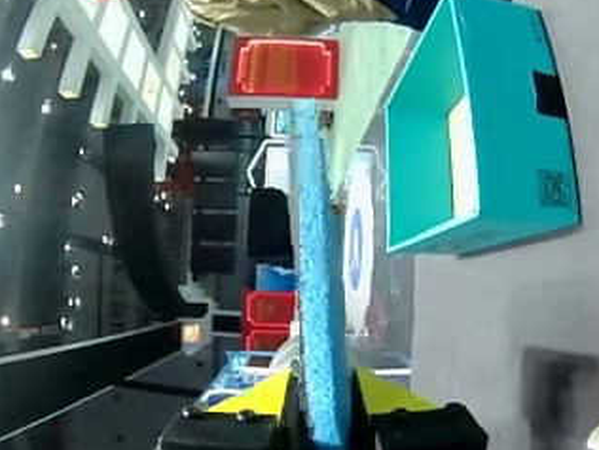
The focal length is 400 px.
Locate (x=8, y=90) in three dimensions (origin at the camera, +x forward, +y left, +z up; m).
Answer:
(4.641, 4.414, 2.008)

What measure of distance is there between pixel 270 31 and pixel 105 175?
7165 mm

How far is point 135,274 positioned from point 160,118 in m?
3.328

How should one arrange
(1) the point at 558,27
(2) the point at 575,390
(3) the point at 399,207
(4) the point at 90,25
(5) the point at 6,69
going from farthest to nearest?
(4) the point at 90,25 > (5) the point at 6,69 > (3) the point at 399,207 > (1) the point at 558,27 > (2) the point at 575,390

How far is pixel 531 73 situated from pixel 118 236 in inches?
318.57

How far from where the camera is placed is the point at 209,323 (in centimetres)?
814.6

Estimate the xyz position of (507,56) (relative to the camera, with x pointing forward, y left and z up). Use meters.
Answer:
(0.400, -0.242, 0.201)

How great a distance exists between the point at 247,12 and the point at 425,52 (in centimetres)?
56.0

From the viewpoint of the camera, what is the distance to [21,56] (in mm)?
4691

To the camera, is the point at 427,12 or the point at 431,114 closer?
the point at 431,114

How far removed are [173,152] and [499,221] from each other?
8.115m

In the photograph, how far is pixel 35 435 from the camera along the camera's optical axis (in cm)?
514.8

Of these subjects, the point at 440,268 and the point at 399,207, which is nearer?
the point at 399,207

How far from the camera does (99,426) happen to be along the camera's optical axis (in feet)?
21.012

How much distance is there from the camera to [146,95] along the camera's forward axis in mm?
7856

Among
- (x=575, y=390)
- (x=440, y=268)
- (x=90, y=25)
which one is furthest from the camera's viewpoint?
(x=90, y=25)

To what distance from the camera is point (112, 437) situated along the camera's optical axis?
20.631ft

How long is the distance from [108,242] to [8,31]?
4.594m

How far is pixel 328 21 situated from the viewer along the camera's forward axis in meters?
0.949

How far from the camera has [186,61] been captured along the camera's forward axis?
27.229 feet

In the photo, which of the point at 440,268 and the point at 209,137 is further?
the point at 209,137

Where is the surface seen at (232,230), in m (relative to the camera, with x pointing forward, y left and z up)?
(7.712, 1.303, -0.106)

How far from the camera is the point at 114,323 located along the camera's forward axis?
25.534 ft
